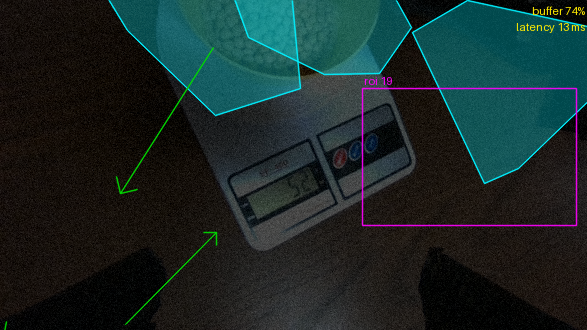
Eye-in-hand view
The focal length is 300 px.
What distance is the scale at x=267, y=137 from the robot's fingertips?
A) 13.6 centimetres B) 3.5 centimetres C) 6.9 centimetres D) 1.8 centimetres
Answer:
A
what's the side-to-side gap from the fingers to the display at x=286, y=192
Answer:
Left 0.7 centimetres
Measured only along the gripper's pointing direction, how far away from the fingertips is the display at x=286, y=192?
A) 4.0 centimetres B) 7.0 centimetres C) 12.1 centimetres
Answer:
C
